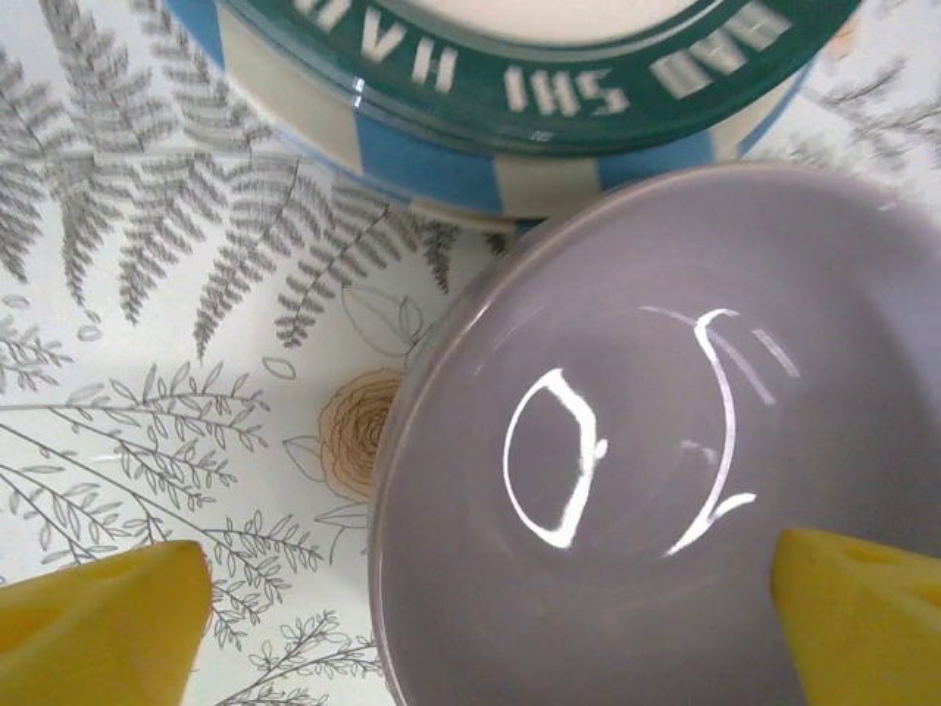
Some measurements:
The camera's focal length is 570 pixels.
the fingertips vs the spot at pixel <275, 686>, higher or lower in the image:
Higher
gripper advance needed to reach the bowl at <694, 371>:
8.0 cm
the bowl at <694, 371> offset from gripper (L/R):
Right by 6.2 cm
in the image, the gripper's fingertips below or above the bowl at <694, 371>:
Below
